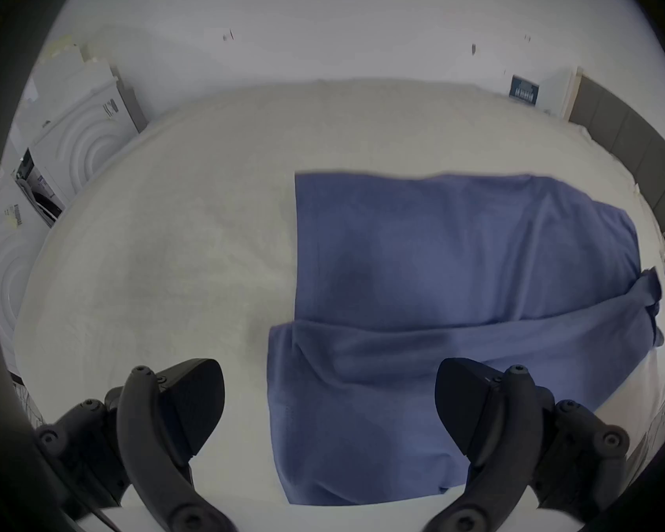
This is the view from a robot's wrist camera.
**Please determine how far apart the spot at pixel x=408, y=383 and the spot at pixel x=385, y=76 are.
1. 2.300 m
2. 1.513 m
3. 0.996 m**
3

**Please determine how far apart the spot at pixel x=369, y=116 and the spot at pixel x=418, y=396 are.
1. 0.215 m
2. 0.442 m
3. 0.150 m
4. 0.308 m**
2

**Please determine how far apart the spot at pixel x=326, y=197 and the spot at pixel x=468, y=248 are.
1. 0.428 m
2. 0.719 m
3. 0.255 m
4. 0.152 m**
4

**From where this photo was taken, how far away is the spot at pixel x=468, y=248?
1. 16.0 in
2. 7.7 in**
2

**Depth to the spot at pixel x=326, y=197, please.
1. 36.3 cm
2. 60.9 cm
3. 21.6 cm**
3

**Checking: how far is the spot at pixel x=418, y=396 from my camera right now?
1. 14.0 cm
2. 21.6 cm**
1

